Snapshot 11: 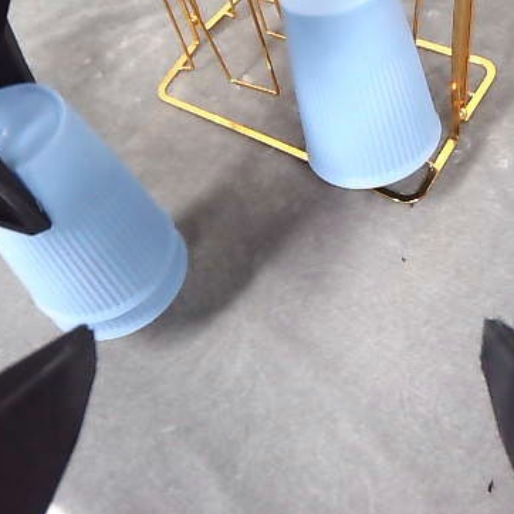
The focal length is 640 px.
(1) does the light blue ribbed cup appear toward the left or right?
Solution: left
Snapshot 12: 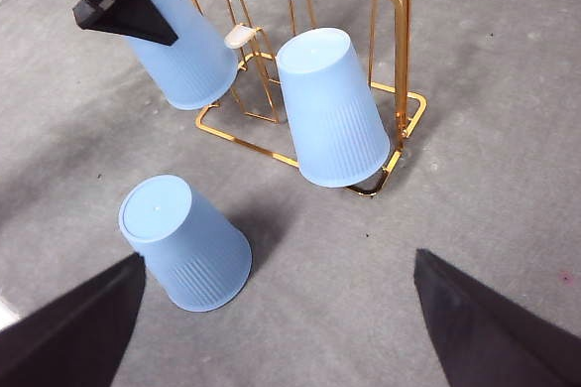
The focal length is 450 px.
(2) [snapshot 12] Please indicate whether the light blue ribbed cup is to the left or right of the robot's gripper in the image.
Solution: left
